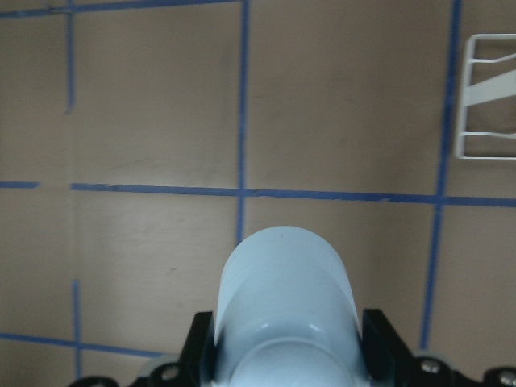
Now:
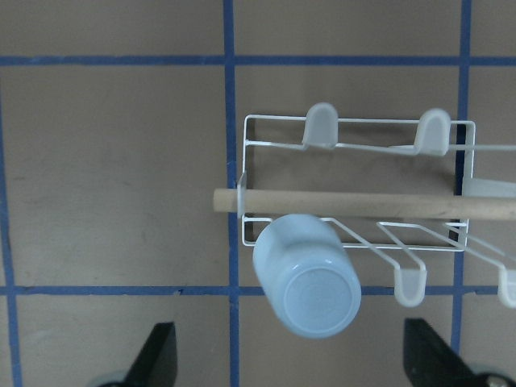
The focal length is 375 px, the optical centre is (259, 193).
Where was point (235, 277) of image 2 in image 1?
[443, 187]
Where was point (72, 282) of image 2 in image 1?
[293, 187]
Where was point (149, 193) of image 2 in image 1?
[369, 109]
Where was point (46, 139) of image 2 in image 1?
[281, 61]
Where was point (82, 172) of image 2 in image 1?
[310, 90]
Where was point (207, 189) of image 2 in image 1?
[426, 105]
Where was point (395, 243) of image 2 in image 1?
out of view
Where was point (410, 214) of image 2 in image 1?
out of view
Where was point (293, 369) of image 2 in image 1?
[492, 278]
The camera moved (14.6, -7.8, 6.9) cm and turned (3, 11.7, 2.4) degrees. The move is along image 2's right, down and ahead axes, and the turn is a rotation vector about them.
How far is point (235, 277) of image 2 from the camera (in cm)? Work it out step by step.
Same point in image 1: (443, 187)
Lens distortion: small
Without the rotation = (443, 187) rotated by (-3, -11.7, -2.4) degrees = (356, 201)
Disparity in x = 356 - 235 = 121 px
Pixels from centre = 356 - 259 = 97 px
Depth = (focal length · move right - pixels from centre · move ahead) / disparity = (375 · 14.6 - 97 · 6.9) / 121 = (5475 - 669.3) / 121 = 4805.7 / 121 = 39.7 cm
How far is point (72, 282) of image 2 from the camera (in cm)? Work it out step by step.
Same point in image 1: (293, 187)
Lens distortion: small
Without the rotation = (293, 187) rotated by (-3, -11.7, -2.4) degrees = (216, 207)
Disparity in x = 216 - 72 = 144 px
Pixels from centre = 216 - 259 = -43 px
Depth = (focal length · move right - pixels from centre · move ahead) / disparity = (375 · 14.6 - (-43) · 6.9) / 144 = (5475 - (-296.7)) / 144 = 5771.7 / 144 = 40.1 cm
